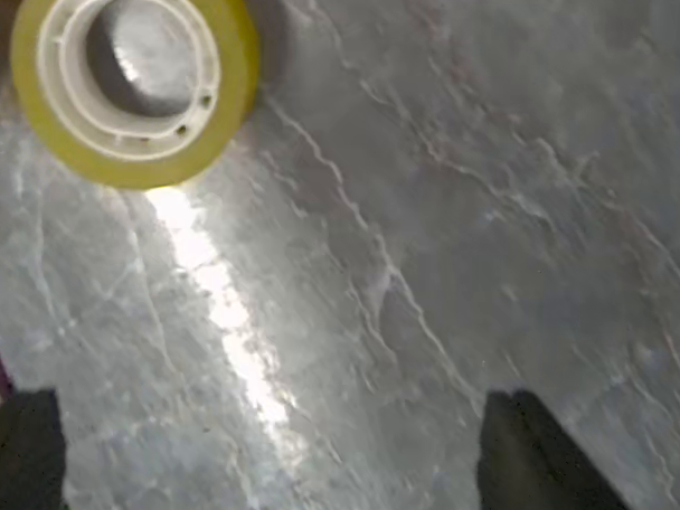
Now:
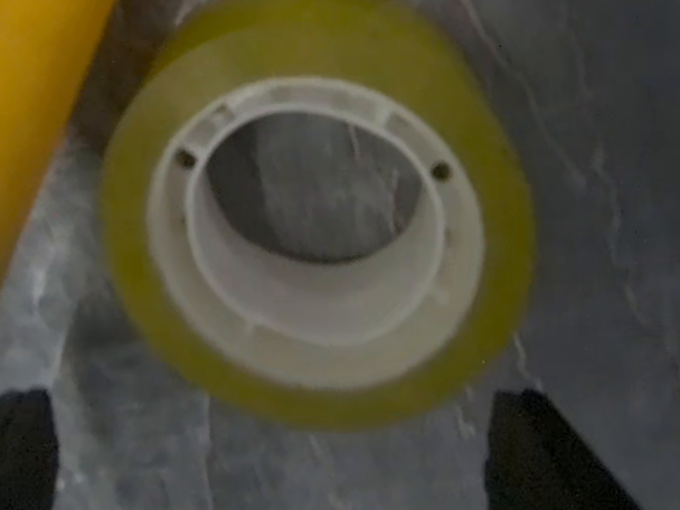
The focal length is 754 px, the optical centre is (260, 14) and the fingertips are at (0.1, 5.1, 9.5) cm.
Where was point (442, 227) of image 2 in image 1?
[199, 43]
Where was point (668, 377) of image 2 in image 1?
[412, 137]
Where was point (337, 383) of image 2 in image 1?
[164, 152]
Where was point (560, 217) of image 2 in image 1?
[303, 46]
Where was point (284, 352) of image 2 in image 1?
[139, 147]
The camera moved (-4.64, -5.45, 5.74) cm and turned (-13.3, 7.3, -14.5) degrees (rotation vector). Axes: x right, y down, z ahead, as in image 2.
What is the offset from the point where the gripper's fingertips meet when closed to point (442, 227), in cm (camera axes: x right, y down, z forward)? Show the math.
Same point in image 1: (199, 43)
Lens distortion: small
Without the rotation = (199, 43) rotated by (13.3, -7.3, 14.5) degrees = (116, -163)
Disparity in y = -163 − 227 = -390 px
Pixels from centre = -163 − 14 = -177 px
Depth = (focal length × move down − pixels from centre × move ahead) ÷ disparity = (754 × (-5.45) − (-177) × 5.74) ÷ (-390) = (-4109.3 − (-1015.98)) ÷ (-390) = -3093.32 ÷ (-390) = 7.9 cm
Right of the camera = (x − centre x) × depth ÷ focal length = (442 − 260) × 7.9 ÷ 754 = 1.9 cm
Down from the camera = (y − centre y) × depth ÷ focal length = (227 − 14) × 7.9 ÷ 754 = 2.2 cm
From the fingertips = (right, down, depth) − fingertips = (1.9, 2.2, 7.9) − (0.1, 5.1, 9.5) = (1.8, -2.9, -1.6) cm
Is that point where the fingertips would close? no
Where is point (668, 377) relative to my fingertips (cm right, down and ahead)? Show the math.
Same point in image 1: (412, 137)
Lens distortion: small
Without the rotation = (412, 137) rotated by (13.3, -7.3, 14.5) degrees = (300, -17)
Disparity in y = -17 − 377 = -394 px
Pixels from centre = -17 − 14 = -31 px
Depth = (focal length × move down − pixels from centre × move ahead) ÷ disparity = (754 × (-5.45) − (-31) × 5.74) ÷ (-394) = (-4109.3 − (-177.94)) ÷ (-394) = -3931.36 ÷ (-394) = 10.0 cm
Right of the camera ≈ 5.4 cm
Down from the camera ≈ 4.5 cm
From the fingertips = (right, down, depth) − fingertips = (5.4, 4.5, 10.0) − (0.1, 5.1, 9.5) = (5.3, -0.6, 0.5) cm
Is that point where the fingertips would close? no
